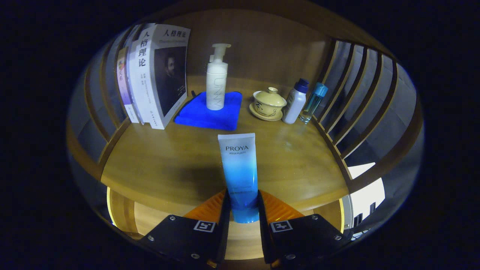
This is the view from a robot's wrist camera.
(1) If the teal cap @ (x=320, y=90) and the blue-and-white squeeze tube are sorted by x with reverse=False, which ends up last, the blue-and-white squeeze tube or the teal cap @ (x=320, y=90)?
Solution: The teal cap
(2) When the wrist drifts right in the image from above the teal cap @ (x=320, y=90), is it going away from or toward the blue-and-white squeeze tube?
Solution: Away from
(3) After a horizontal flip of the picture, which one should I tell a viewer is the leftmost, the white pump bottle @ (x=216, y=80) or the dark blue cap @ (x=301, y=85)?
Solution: The dark blue cap
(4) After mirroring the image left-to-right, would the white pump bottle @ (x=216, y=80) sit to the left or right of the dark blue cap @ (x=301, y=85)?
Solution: Right
